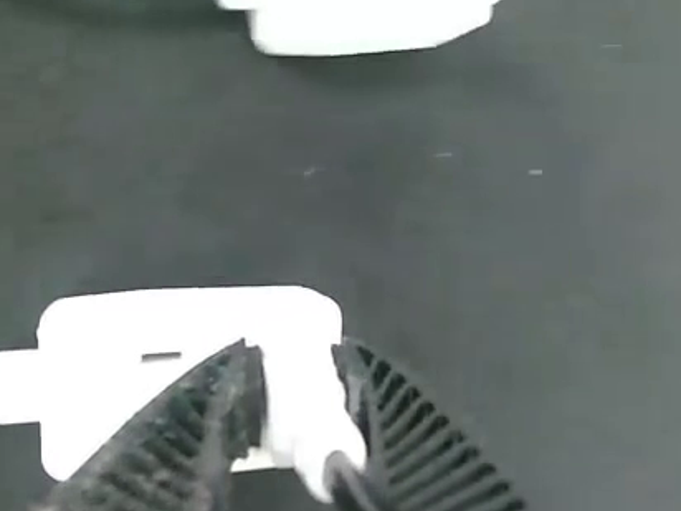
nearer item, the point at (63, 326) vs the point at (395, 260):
the point at (63, 326)
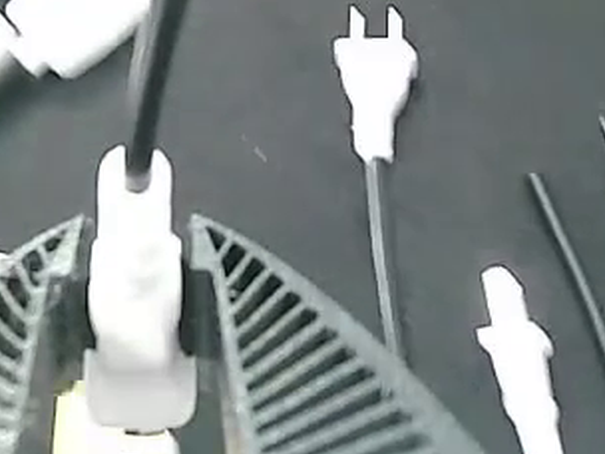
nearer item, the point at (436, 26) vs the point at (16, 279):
the point at (16, 279)
